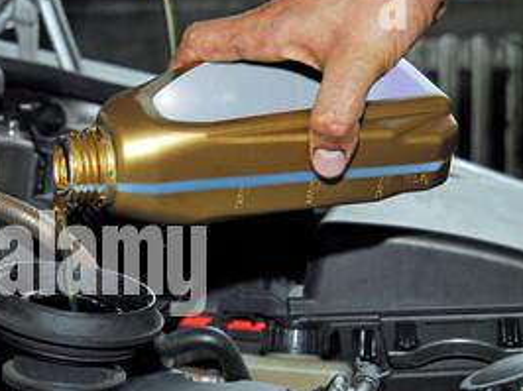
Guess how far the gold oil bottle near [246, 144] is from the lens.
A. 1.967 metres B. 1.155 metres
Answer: B
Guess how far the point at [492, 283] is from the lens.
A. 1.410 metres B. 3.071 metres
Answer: A
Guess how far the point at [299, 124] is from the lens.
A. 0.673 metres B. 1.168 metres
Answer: B
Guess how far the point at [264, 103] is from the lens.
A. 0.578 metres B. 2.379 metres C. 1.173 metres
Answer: C
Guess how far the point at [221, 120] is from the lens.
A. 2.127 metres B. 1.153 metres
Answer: B
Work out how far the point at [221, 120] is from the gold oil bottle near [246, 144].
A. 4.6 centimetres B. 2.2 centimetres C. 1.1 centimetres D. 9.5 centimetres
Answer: B
